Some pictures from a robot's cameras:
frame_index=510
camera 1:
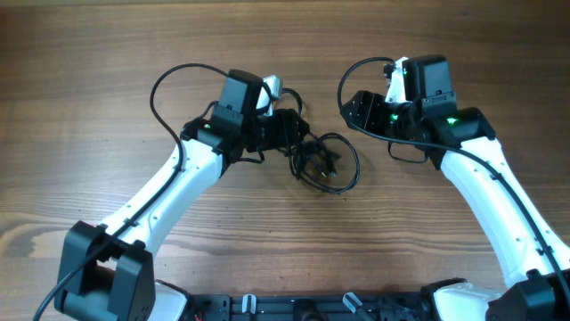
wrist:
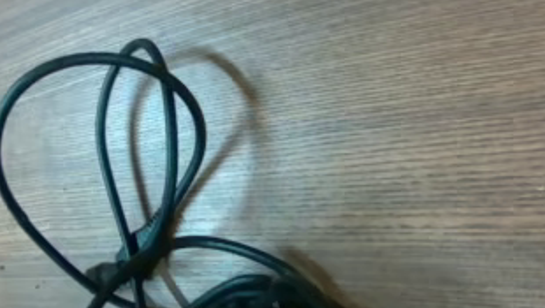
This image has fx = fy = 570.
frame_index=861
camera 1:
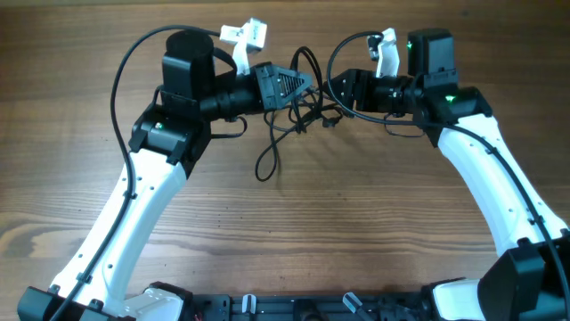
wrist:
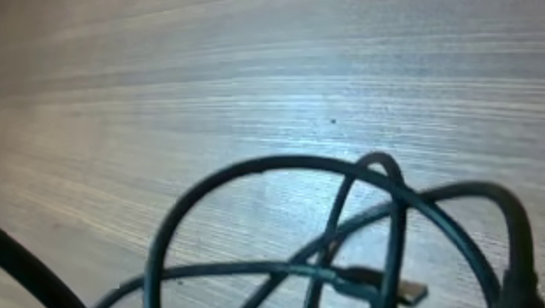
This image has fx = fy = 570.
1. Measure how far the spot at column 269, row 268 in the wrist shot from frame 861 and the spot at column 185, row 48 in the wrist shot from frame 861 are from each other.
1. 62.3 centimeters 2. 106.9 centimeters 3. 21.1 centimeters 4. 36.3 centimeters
3
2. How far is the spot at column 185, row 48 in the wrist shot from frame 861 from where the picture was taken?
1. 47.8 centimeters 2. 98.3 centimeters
1
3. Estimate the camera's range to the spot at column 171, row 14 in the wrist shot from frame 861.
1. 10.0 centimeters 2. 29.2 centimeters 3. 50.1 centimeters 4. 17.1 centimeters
3
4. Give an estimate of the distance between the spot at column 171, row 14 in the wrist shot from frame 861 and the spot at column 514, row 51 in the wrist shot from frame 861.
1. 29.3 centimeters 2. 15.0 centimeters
1
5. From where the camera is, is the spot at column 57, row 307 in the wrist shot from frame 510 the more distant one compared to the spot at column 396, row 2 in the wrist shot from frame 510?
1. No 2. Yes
2
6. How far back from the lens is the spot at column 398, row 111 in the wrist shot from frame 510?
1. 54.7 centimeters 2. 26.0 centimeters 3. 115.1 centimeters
2
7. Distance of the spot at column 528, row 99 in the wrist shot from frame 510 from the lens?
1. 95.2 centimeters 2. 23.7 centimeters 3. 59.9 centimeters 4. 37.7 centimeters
2
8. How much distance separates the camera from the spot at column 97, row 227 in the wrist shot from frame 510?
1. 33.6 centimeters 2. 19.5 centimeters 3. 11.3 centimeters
1
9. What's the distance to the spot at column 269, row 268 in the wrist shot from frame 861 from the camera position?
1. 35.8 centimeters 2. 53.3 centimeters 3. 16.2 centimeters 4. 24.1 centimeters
1
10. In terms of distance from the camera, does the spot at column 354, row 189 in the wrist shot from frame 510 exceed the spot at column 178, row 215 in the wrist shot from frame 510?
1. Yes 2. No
2
